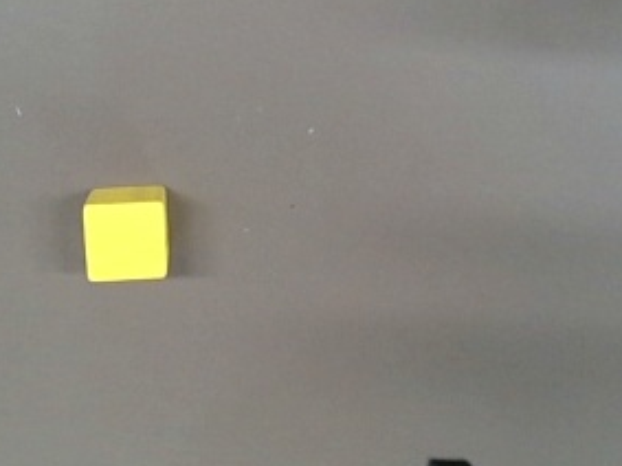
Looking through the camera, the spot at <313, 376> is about 606 millimetres away.
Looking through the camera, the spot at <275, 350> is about 598 millimetres away.
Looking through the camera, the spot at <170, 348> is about 590 millimetres away.
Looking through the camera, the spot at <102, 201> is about 523 millimetres away.
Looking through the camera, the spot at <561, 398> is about 630 millimetres away.
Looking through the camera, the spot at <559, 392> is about 629 millimetres away.
